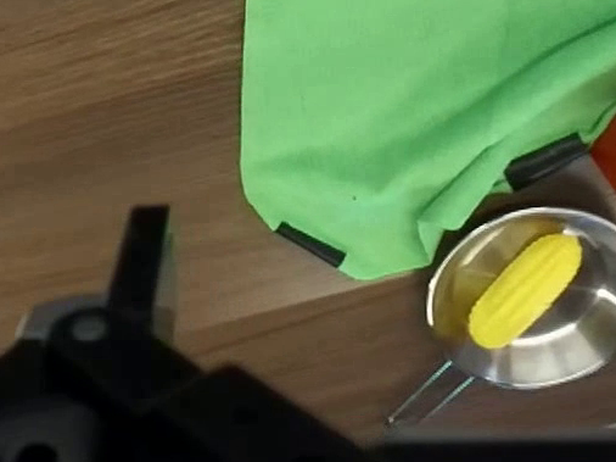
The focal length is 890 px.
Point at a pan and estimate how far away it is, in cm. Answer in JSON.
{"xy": [614, 317], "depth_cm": 58.6}
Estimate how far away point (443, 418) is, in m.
0.638
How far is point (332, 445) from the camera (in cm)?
8.7
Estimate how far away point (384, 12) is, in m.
0.509
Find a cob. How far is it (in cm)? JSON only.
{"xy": [525, 291], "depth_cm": 56.2}
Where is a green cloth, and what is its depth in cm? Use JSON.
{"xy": [438, 1], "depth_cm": 50.7}
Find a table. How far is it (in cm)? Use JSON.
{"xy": [37, 100], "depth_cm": 52.8}
